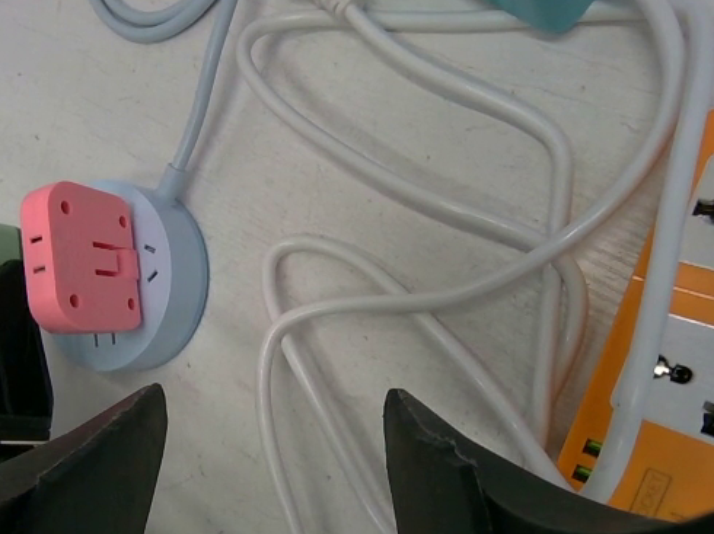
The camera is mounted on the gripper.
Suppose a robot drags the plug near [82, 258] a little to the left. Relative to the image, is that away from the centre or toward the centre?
away from the centre
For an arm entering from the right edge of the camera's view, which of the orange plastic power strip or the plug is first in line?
the orange plastic power strip
